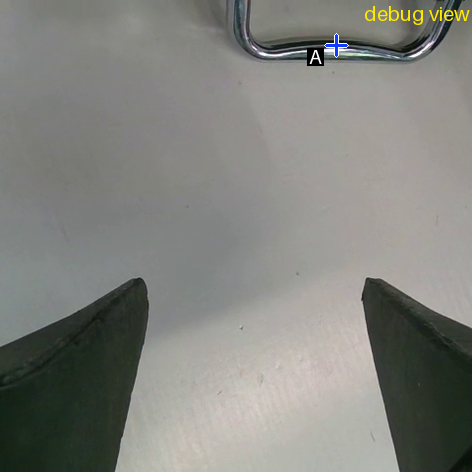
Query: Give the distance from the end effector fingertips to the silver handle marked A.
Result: Approx. 0.14 m.
